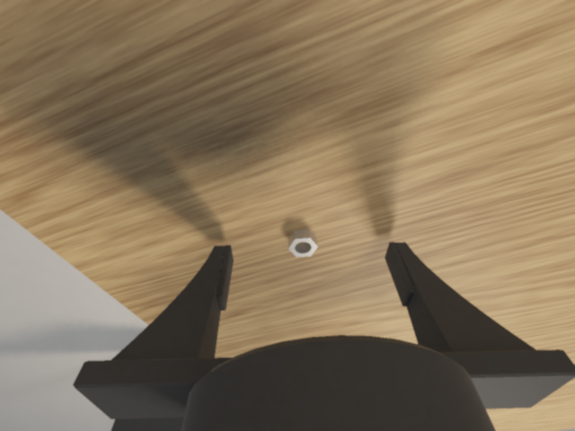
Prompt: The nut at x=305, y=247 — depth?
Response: 11.5 cm

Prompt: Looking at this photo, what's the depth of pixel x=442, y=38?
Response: 7.3 cm

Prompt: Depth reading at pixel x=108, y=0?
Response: 6.6 cm

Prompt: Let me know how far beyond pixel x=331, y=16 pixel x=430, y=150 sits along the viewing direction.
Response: 2.3 cm

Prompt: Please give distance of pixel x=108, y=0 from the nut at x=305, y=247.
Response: 9.1 cm

